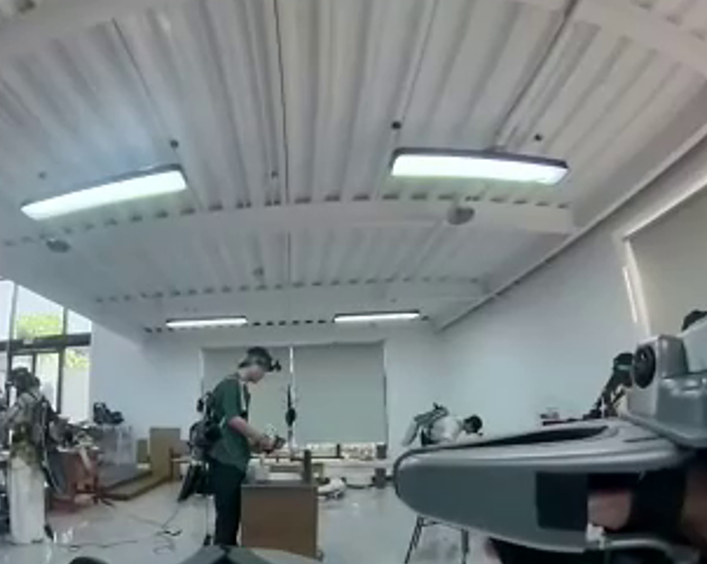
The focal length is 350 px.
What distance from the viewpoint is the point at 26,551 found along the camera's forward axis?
144.1 cm

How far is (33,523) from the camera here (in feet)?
5.559

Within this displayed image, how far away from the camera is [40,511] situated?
1.808 metres

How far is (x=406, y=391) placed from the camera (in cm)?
526.5

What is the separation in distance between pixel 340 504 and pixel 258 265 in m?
3.230

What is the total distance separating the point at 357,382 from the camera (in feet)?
16.908

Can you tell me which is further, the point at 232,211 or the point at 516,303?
the point at 516,303

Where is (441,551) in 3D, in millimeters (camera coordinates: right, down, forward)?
(938, 2235, 2643)

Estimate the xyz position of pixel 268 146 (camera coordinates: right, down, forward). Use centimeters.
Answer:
(-53.8, -95.4, 243.5)

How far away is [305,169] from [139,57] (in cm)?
140.6

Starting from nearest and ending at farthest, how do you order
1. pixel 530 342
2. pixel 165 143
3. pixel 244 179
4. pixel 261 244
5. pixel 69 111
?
1. pixel 69 111
2. pixel 165 143
3. pixel 244 179
4. pixel 261 244
5. pixel 530 342

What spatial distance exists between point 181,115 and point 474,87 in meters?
1.758

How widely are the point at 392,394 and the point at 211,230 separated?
3.518 metres

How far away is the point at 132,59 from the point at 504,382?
17.058 ft

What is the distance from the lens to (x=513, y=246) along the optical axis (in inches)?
171.55

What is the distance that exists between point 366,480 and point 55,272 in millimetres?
5399

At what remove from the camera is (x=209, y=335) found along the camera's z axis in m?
4.828

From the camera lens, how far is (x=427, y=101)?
2.303 meters

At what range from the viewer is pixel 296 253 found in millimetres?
4018

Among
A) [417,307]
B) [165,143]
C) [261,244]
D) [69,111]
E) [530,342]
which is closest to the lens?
[69,111]

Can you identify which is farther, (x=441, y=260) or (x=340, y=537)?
(x=441, y=260)

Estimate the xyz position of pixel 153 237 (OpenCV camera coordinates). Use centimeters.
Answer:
(-185.6, -51.1, 307.8)
